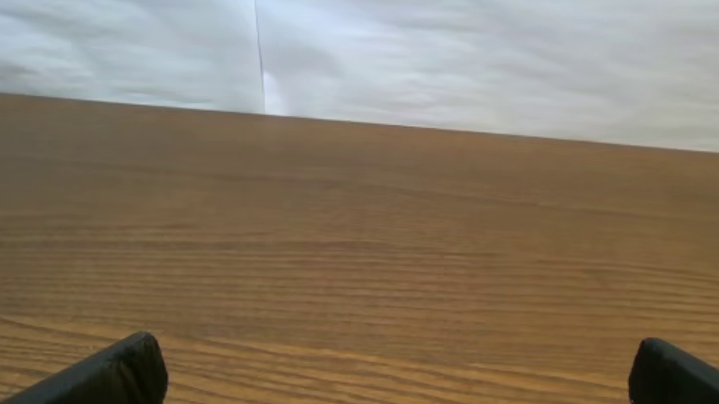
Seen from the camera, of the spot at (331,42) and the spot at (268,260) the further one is the spot at (331,42).
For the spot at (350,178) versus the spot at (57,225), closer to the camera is the spot at (57,225).
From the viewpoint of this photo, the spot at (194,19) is twenty-four inches away.
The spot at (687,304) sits fourteen inches from the camera.
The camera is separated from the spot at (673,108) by twenty-two inches.
